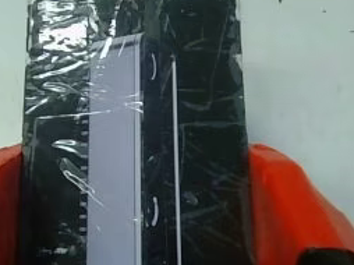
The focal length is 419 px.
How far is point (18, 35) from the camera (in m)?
0.17
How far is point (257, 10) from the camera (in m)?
0.17
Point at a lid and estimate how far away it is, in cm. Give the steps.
Position in the image: (131, 154)
Opposite edges: (26, 159), (247, 150)
Size in the image = √((247 - 26)² + (159 - 150)²) = 221 px
Physical size ≈ 5.8 cm
Depth = focal length × physical size / size in the image = 419 × 5.8 / 221 = 11.0 cm
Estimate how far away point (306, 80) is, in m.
0.16
